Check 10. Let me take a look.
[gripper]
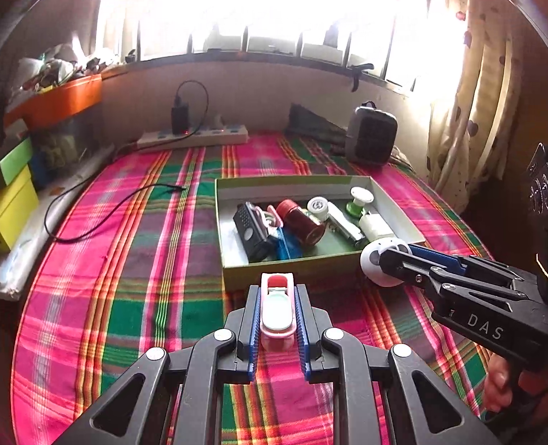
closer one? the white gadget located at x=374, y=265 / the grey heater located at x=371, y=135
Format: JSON {"result": "white gadget"}
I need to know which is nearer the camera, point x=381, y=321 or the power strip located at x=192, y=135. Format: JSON {"result": "point x=381, y=321"}
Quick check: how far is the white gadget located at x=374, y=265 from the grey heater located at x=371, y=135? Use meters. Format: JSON {"result_m": 0.371}
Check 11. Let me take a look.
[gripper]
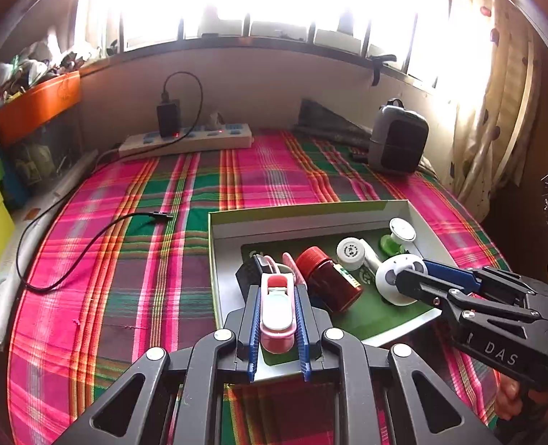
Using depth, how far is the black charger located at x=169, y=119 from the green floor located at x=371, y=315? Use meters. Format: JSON {"result_m": 0.423}
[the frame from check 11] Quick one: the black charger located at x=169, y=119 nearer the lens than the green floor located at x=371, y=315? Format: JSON {"result": false}
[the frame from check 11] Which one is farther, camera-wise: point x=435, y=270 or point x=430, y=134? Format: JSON {"result": "point x=430, y=134"}
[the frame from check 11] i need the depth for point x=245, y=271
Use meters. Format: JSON {"result_m": 0.171}
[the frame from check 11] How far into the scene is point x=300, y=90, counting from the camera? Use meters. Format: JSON {"result_m": 0.434}
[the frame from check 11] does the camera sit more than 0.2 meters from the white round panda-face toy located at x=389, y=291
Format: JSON {"result": false}
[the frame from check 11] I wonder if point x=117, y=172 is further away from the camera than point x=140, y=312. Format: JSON {"result": true}
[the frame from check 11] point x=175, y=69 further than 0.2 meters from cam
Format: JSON {"result": true}
